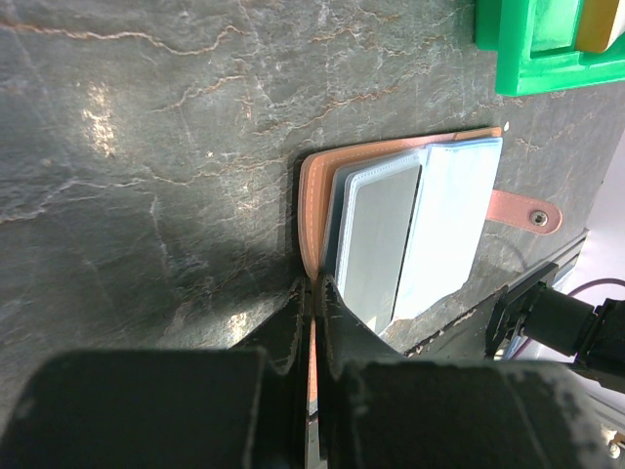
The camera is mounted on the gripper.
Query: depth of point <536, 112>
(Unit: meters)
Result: 0.273 metres
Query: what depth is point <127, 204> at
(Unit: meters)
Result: 0.094 metres
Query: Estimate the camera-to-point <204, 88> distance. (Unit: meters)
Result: 0.097 metres
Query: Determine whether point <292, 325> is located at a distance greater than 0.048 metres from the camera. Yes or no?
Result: yes
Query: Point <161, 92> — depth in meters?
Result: 0.090 metres
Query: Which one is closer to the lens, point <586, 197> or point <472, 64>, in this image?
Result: point <472, 64>
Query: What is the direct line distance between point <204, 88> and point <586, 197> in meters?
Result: 0.595 metres
